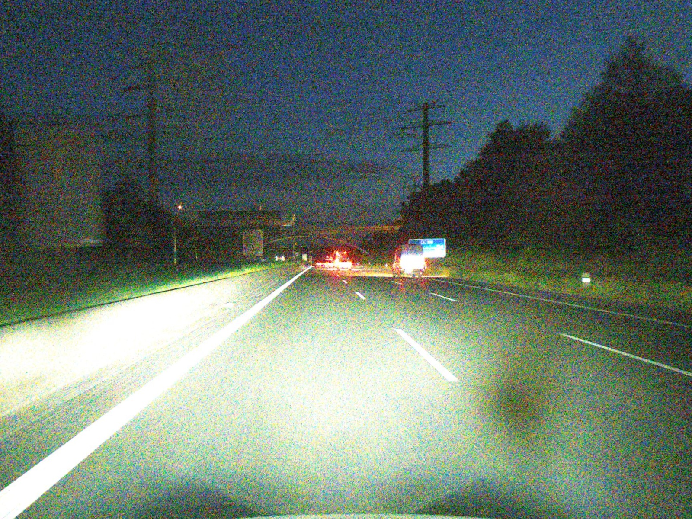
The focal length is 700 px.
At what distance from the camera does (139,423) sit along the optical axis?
6.43 meters

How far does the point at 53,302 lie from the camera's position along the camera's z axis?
855 centimetres

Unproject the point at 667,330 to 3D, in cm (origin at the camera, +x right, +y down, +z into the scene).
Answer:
(724, 152, 1588)

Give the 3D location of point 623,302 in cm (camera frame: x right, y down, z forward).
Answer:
(1008, 150, 2558)

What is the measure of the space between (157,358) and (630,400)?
656cm

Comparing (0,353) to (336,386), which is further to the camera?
(336,386)

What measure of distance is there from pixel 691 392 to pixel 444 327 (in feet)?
25.8

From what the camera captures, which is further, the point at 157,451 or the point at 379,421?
the point at 379,421

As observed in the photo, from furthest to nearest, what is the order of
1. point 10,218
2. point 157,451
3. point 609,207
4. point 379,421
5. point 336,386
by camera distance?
1. point 10,218
2. point 609,207
3. point 336,386
4. point 379,421
5. point 157,451

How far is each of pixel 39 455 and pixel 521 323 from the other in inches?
537

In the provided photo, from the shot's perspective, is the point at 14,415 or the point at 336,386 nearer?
the point at 14,415

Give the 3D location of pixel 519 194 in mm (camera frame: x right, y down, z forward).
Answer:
(17643, -6306, 71463)

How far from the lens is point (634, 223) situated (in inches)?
1465

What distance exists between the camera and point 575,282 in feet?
113

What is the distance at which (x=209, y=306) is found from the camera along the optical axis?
62.6ft

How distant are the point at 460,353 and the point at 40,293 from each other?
21.4ft

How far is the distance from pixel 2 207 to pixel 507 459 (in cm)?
5468

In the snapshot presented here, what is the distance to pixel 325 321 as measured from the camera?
16.9 metres

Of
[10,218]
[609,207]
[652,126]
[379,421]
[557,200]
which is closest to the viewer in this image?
[379,421]

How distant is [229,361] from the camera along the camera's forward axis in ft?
33.6

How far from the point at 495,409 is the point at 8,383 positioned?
489 centimetres

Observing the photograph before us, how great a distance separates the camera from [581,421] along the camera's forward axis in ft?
22.1

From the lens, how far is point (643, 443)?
5980 mm
